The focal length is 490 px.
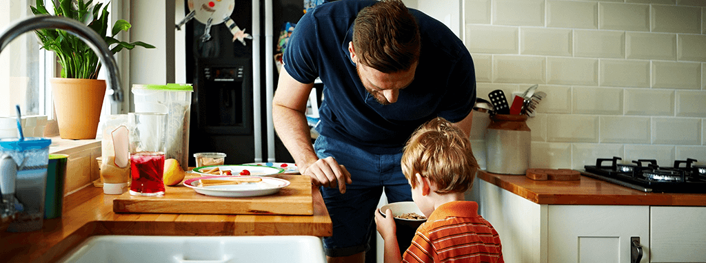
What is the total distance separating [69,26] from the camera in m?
0.59

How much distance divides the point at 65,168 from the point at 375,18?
2.36ft

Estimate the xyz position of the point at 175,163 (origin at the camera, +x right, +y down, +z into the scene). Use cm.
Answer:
(-42, 8, 115)

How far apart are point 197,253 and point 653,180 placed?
1.45 meters

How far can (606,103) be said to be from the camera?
2068mm

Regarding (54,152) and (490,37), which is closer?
(54,152)

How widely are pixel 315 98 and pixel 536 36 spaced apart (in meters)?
1.01

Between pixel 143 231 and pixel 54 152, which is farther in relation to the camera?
pixel 54 152

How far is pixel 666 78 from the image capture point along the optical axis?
208 centimetres

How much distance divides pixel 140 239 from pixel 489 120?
153 centimetres

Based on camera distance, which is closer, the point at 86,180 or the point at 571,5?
the point at 86,180

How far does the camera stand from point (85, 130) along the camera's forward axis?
1346 mm

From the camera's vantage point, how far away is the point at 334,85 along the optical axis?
5.13 feet

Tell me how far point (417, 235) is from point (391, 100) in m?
0.36

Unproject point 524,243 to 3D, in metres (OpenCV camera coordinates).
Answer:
(0.57, 0.37, 1.61)

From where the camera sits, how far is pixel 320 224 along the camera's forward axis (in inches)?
35.1

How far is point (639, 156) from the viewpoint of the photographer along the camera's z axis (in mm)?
2098

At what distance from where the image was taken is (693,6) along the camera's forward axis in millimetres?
2070

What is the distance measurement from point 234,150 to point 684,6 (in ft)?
6.83

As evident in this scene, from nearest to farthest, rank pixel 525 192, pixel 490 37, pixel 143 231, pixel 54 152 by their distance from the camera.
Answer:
1. pixel 143 231
2. pixel 54 152
3. pixel 525 192
4. pixel 490 37

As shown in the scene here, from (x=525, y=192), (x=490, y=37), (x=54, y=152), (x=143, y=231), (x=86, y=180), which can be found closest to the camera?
(x=143, y=231)

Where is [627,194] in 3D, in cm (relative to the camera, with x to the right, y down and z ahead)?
(85, 20, 151)

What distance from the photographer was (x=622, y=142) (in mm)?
2088
